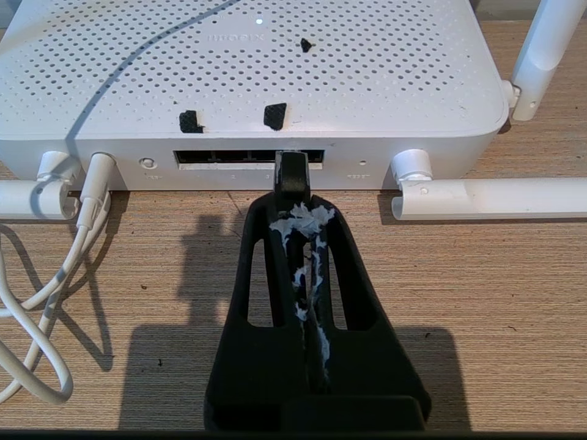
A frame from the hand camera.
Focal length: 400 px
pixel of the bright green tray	Can't see any bright green tray
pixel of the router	x=233, y=67
